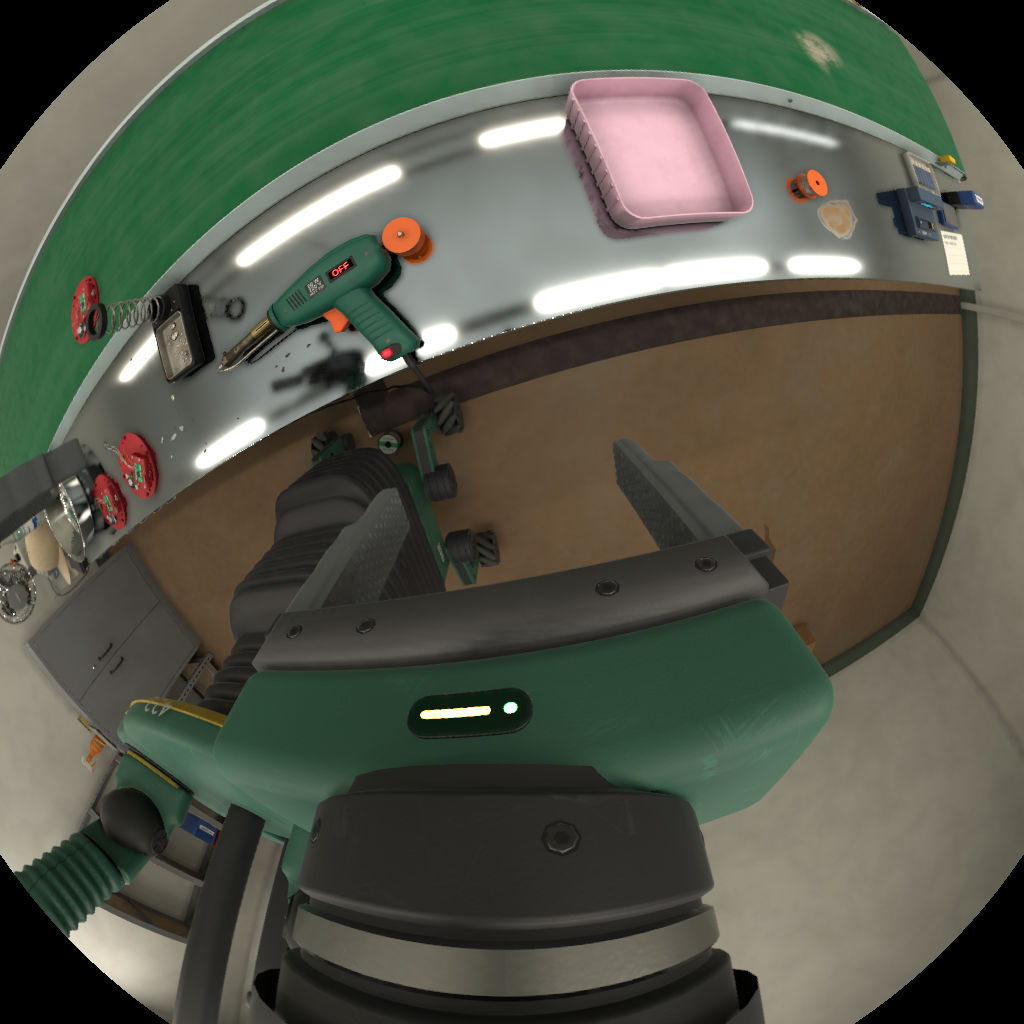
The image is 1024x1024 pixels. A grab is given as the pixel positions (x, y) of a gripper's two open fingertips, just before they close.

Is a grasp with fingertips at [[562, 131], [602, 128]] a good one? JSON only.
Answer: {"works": false, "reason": "off_balance"}

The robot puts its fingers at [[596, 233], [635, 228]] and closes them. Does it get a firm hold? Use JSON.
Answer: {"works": false, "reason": "finger_hits_object"}

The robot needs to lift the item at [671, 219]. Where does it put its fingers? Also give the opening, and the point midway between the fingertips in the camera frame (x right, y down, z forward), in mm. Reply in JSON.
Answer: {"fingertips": [[588, 208], [625, 192]], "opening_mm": 44, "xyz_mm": [90, -295, 256]}

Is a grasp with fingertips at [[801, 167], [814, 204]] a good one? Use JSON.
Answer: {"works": true}

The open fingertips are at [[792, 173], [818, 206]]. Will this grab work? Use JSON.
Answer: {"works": true}

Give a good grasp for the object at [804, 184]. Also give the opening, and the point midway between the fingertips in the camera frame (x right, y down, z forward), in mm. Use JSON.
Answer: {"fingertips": [[797, 166], [818, 205]], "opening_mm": 56, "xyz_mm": [361, -397, 217]}

